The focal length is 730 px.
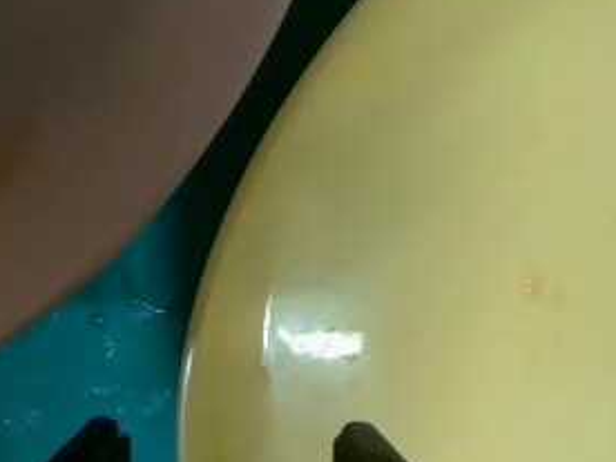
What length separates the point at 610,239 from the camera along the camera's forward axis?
0.12 m

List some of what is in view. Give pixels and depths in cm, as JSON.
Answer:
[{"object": "yellow plate", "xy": [585, 197], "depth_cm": 11.6}]

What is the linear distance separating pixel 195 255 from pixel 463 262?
0.04 m

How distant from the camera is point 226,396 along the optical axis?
108 millimetres

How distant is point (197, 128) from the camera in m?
0.08

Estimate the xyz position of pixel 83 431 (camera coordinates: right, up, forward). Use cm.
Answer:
(-2.7, -2.4, 8.6)

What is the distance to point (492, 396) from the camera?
12.8 centimetres

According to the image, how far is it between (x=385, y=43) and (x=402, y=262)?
33mm

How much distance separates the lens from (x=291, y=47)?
0.10 metres

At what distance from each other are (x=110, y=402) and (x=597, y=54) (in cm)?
9.2

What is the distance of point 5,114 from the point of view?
0.310ft

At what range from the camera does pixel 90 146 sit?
9.2cm

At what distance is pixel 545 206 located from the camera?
11.4 centimetres

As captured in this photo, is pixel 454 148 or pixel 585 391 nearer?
pixel 454 148

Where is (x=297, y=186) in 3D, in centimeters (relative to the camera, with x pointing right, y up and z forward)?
(-0.2, 0.6, 9.9)

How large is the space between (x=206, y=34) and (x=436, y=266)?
51mm

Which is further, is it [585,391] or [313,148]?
[585,391]
